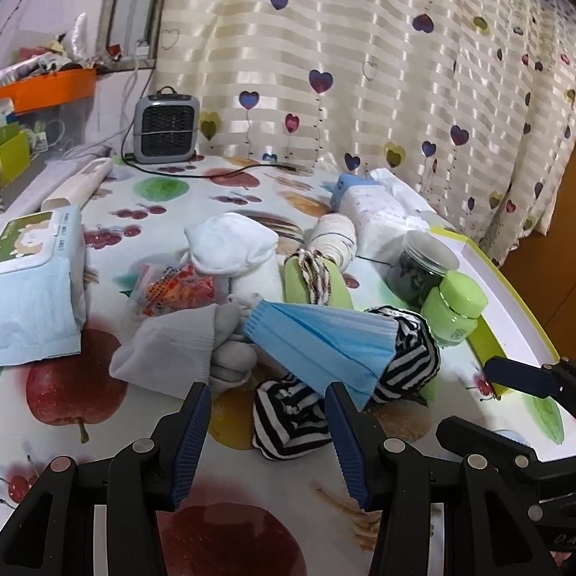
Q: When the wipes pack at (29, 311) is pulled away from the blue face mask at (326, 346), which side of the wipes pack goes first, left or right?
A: Left.
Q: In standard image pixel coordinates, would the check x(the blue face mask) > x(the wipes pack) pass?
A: Yes.
